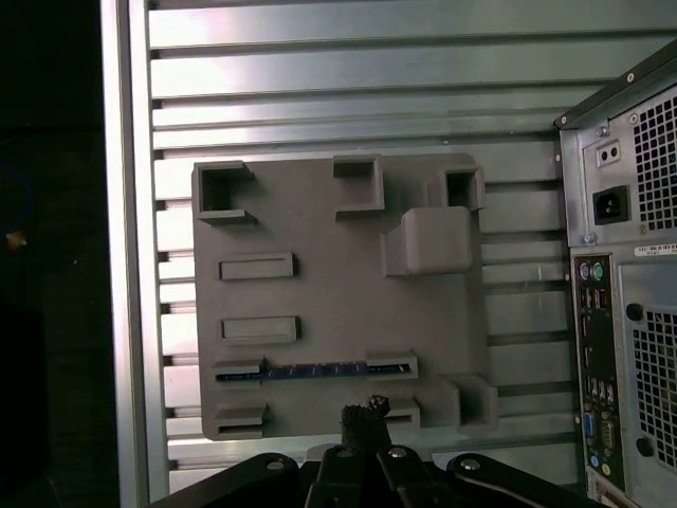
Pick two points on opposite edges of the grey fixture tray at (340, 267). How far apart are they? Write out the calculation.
Real size ~ 21.5 cm
Edges: (197, 301), (480, 291)
Size in pixels = sqrt((480 - 197)**2 + (301 - 291)**2) = 283 px
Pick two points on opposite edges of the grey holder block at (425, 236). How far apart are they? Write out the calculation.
Real size ~ 2.8 cm
Edges: (424, 209), (427, 273)
Size in pixels = sqrt((427 - 424)**2 + (273 - 209)**2) = 64 px
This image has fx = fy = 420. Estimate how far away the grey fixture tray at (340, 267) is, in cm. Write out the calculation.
Depth = focal length * real size / size in pixels = 420 * 21.5 / 283 = 31.9 cm
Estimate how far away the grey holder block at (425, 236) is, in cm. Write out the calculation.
Depth = focal length * real size / size in pixels = 420 * 2.8 / 64 = 18.4 cm
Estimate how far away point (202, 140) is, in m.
0.326
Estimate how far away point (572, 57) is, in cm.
33.3
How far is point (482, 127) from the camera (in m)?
0.330
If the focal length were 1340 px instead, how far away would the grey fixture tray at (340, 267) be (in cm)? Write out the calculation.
Depth = focal length * real size / size in pixels = 1340 * 21.5 / 283 = 101.8 cm
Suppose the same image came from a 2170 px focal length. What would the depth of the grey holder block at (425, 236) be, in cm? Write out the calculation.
Depth = focal length * real size / size in pixels = 2170 * 2.8 / 64 = 94.9 cm
